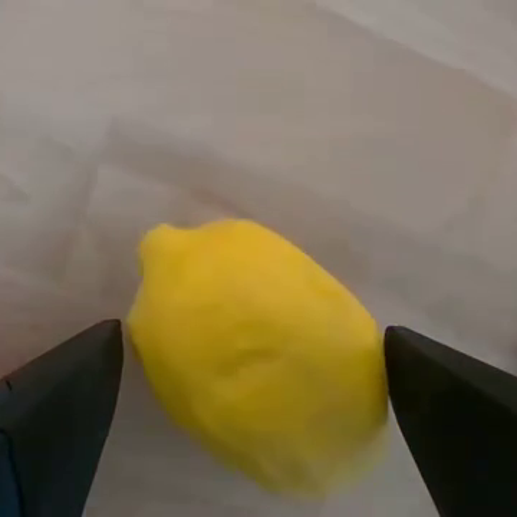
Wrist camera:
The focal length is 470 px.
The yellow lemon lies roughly 14 millimeters from the fingertips.
